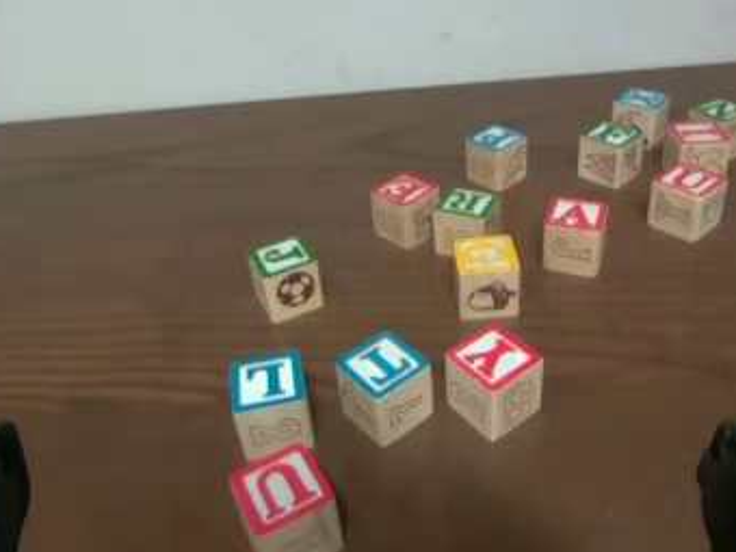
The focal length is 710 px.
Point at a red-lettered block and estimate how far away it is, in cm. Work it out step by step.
Location: (695, 139)
Opposite edges: (666, 142), (730, 149)
Span in pixels = sqrt((730 - 666)^2 + (149 - 142)^2) = 64 px
Physical span ≈ 3.6 cm
Distance from the camera = focal length * physical span / span in pixels = 710 * 3.6 / 64 = 39.9 cm
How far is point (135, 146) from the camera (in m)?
0.57
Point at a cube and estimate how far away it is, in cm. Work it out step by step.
Location: (384, 369)
Opposite edges: (345, 414), (426, 360)
Span in pixels = sqrt((426 - 345)^2 + (414 - 360)^2) = 97 px
Physical span ≈ 4.3 cm
Distance from the camera = focal length * physical span / span in pixels = 710 * 4.3 / 97 = 31.5 cm
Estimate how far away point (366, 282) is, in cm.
39.1
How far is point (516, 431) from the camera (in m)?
0.29
